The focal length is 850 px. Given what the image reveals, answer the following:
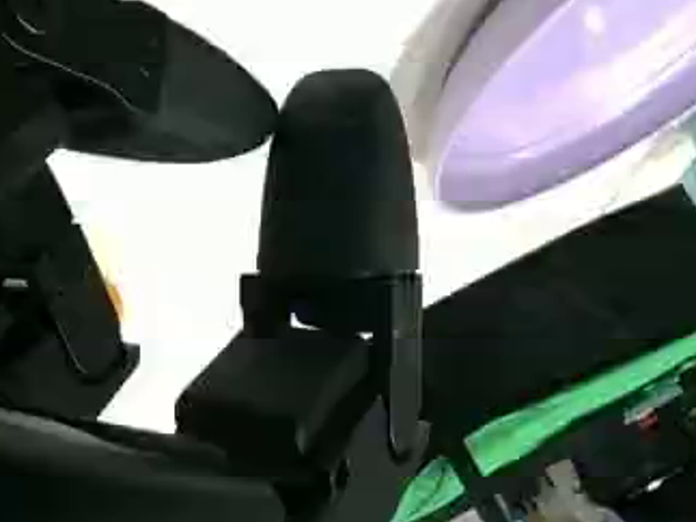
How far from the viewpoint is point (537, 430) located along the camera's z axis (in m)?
1.015

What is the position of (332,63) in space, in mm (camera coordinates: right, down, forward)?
(-5, -58, 250)

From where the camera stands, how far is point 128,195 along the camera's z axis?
0.257 meters

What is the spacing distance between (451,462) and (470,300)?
18.3 cm

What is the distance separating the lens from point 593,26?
0.326 metres

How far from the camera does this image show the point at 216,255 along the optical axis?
0.339m

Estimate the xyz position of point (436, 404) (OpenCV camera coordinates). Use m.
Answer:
(0.091, 0.150, 0.886)

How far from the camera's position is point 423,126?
0.320 metres

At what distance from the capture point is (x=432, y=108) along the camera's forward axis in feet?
1.010

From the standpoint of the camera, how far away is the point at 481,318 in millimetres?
940

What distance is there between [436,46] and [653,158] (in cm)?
35.0

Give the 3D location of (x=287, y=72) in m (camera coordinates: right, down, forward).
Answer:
(-0.017, -0.054, 0.242)

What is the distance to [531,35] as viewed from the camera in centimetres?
24.5

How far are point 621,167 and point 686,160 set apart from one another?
11.2 cm

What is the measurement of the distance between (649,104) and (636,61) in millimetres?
33

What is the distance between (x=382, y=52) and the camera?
0.850ft
